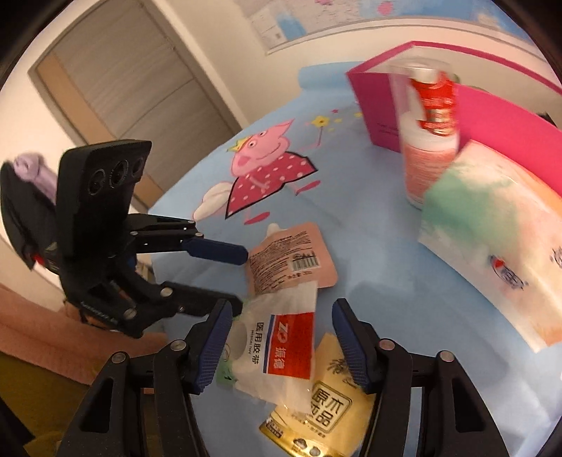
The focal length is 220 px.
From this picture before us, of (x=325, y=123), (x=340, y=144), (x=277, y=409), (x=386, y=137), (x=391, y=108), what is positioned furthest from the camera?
(x=325, y=123)

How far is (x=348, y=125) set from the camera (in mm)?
264

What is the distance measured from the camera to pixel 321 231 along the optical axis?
18.2 centimetres

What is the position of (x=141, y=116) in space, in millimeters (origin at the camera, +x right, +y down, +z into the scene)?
(-866, -799, 932)

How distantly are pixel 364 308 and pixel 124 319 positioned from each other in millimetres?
144

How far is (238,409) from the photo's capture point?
123 mm

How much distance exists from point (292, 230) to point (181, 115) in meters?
1.35

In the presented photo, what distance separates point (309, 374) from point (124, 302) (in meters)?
0.11

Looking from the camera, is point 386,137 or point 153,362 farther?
point 386,137

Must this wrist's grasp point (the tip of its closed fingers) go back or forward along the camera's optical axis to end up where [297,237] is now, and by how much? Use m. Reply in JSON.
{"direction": "forward", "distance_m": 0.048}

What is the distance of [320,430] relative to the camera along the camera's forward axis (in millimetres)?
78

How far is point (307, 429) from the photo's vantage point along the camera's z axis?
0.08 m

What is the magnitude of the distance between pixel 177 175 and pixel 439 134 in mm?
1473

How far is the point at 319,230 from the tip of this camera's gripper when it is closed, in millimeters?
81

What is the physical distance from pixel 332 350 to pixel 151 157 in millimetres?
1477

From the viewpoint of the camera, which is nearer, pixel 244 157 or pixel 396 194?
pixel 396 194

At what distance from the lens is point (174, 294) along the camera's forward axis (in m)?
0.12

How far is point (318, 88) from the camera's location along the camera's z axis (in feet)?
1.40

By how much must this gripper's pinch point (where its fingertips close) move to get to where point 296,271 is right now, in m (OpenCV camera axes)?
(0.009, -0.020, 0.020)

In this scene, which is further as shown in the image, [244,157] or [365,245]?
[244,157]

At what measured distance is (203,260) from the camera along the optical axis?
0.23 metres

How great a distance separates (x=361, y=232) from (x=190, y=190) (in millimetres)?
323

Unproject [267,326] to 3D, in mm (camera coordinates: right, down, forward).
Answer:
(-9, 47, 124)

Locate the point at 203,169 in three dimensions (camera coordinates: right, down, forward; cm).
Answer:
(-15.8, -15.6, 39.1)

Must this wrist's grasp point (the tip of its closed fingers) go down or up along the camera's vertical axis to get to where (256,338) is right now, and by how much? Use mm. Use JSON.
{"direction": "down", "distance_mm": 19}

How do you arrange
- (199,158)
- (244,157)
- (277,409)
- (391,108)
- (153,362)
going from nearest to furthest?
(153,362)
(277,409)
(391,108)
(244,157)
(199,158)

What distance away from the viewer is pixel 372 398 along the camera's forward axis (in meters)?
0.08
